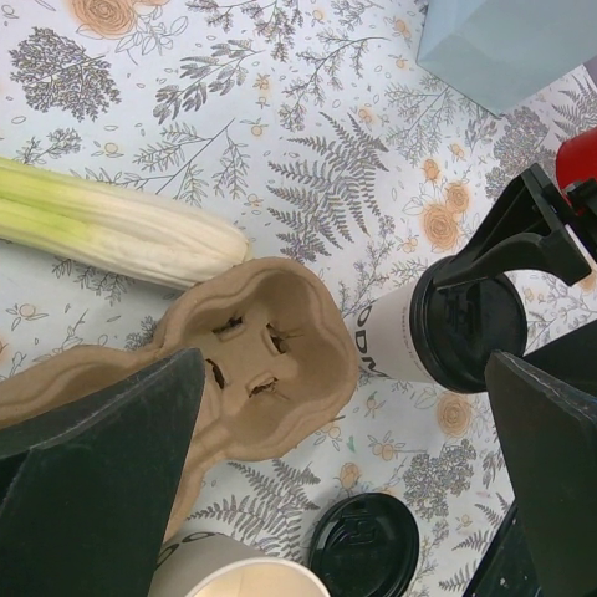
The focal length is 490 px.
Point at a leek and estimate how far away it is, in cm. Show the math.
Pixel: (148, 236)
Opposite edges: (89, 264), (109, 186)
Apparent size = sqrt((109 - 89)^2 + (264 - 186)^2) = 81 px
Real size ≈ 4.7 cm
Depth = focal length * real size / apparent size = 490 * 4.7 / 81 = 28.4 cm
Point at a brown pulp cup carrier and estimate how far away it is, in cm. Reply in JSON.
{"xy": [264, 322], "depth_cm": 32.1}
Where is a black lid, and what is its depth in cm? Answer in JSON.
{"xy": [366, 540], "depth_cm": 36.0}
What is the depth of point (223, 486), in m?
0.324
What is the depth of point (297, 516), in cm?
34.7
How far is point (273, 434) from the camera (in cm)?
27.5
